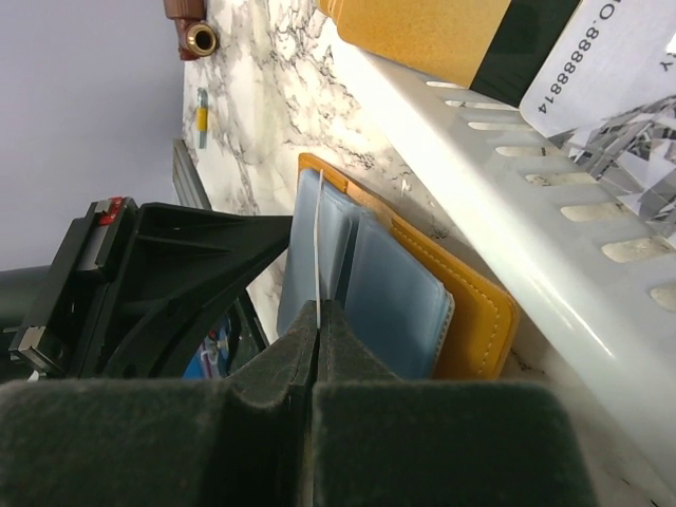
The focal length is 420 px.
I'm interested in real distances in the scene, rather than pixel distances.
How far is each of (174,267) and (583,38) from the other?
7.32 inches

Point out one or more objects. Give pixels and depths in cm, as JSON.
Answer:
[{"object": "white basket", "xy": [495, 200], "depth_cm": 6.7}, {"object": "gold card", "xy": [423, 32], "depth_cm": 9.4}]

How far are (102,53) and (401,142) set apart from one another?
0.60 meters

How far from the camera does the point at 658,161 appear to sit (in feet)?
0.23

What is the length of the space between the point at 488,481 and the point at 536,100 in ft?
0.28

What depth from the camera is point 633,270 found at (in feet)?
0.20

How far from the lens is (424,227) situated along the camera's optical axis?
14.6 cm

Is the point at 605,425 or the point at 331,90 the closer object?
the point at 605,425

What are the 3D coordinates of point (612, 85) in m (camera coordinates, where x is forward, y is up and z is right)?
(0.076, 0.032, 0.050)

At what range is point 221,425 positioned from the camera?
35 mm

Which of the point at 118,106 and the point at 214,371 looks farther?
the point at 118,106

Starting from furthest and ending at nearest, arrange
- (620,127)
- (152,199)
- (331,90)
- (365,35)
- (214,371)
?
(152,199)
(214,371)
(331,90)
(365,35)
(620,127)

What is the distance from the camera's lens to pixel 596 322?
5.4 centimetres

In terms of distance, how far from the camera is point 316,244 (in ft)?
0.58

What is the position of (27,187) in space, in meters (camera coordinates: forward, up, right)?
(0.590, 0.098, -0.451)

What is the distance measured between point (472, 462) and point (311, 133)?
20.8 cm

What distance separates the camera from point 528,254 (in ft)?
0.20

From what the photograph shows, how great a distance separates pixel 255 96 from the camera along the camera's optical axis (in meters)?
0.29
